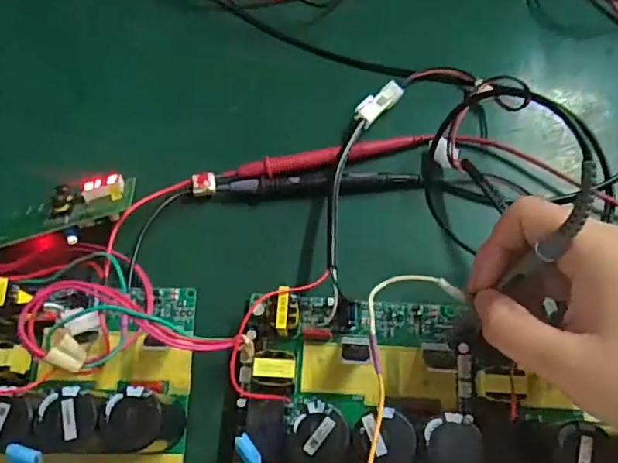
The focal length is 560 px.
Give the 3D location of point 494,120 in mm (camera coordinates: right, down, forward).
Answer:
(125, -75, 373)

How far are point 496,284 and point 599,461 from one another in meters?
0.09

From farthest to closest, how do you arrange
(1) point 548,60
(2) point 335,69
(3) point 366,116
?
(2) point 335,69
(1) point 548,60
(3) point 366,116

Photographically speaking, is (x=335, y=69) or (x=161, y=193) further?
(x=335, y=69)

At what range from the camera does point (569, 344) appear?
0.23 meters

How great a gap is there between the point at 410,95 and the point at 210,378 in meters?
0.23

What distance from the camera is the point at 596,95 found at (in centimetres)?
38.2

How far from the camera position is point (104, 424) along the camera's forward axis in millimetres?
262

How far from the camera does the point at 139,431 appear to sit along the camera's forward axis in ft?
0.86

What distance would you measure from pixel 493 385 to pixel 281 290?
125mm

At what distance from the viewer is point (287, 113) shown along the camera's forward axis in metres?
0.49

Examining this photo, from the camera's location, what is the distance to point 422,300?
1.085 ft

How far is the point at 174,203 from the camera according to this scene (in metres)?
0.36

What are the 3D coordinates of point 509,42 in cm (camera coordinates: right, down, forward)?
(15.0, -14.1, 41.6)

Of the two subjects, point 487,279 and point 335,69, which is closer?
point 487,279

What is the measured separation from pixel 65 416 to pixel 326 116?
1.049 feet

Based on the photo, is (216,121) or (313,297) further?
(216,121)

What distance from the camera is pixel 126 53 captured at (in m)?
0.45

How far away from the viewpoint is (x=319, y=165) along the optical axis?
14.05 inches

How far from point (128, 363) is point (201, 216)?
0.10 meters

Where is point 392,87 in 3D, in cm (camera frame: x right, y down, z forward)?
(5.6, -9.6, 37.1)

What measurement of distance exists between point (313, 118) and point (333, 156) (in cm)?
13.9

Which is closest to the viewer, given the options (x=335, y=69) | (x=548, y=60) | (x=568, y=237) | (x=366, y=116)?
(x=568, y=237)
